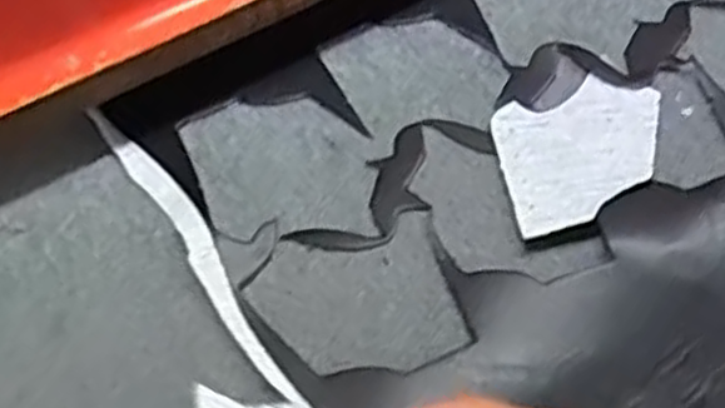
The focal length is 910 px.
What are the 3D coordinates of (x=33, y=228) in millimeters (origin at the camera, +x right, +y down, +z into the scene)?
(-193, 15, 591)

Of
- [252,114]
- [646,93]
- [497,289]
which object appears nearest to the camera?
[497,289]

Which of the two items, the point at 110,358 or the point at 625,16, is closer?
the point at 110,358

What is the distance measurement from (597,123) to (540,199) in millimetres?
70

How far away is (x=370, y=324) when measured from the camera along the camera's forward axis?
51.1 cm

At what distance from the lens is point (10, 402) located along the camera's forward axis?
1.741 feet

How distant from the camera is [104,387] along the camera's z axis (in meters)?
0.523

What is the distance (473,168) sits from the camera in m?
0.552

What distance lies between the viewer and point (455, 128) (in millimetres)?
571

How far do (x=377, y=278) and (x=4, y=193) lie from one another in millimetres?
245

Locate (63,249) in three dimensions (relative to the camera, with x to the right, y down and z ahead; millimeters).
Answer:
(-173, 28, 579)

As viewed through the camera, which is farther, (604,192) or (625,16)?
(625,16)

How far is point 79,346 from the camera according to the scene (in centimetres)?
54.1

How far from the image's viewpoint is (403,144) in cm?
57.1

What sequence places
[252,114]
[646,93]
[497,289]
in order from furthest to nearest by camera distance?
[252,114], [646,93], [497,289]

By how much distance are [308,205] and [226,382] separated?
11.8 cm

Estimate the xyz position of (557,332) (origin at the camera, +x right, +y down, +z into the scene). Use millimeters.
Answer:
(105, 69, 479)

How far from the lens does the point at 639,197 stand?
509 millimetres

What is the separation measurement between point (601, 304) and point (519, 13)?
0.226 metres

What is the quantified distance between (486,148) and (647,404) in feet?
0.611

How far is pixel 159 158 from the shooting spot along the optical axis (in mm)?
599

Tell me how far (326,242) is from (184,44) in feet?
0.479
